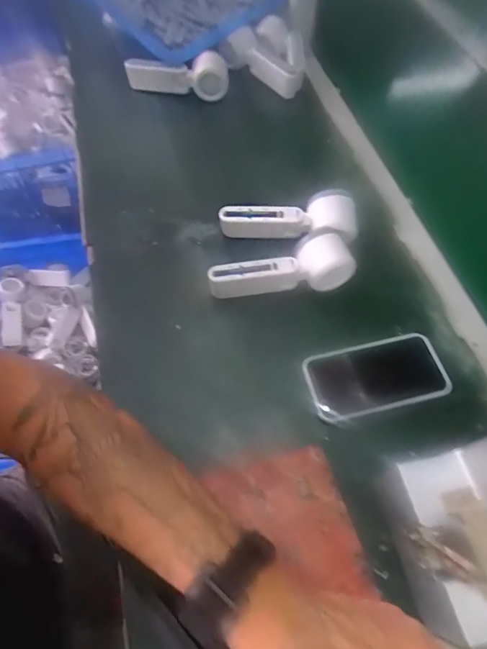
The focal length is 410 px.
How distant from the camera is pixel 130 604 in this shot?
0.347 meters

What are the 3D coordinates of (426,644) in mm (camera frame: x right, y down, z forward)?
(105, 184, 236)

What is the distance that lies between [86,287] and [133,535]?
2.579 ft

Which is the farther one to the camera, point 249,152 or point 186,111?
point 249,152

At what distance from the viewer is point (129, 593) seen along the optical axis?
348mm

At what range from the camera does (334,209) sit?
0.491 meters

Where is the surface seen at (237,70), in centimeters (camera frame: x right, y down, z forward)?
(-1.0, -40.4, 65.4)

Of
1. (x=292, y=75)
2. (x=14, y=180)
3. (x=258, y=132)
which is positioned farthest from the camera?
(x=14, y=180)

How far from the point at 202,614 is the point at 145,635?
0.126m

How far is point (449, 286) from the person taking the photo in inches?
20.64

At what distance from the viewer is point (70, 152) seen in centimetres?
94.9

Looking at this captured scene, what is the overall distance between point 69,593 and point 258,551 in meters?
0.309

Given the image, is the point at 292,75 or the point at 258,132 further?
the point at 258,132

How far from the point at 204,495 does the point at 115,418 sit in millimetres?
84

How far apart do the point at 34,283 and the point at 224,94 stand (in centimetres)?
59.6

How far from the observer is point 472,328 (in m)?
0.482

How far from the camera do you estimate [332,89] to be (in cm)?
69.1

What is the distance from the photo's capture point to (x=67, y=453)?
27.6 cm

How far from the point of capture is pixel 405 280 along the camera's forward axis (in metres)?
0.482

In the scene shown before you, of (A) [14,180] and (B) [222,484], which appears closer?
(B) [222,484]

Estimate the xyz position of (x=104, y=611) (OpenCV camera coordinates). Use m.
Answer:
(-0.154, 0.316, 0.453)

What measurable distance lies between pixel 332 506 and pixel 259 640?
0.133 metres

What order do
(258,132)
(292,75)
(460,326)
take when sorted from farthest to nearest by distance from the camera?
1. (258,132)
2. (292,75)
3. (460,326)
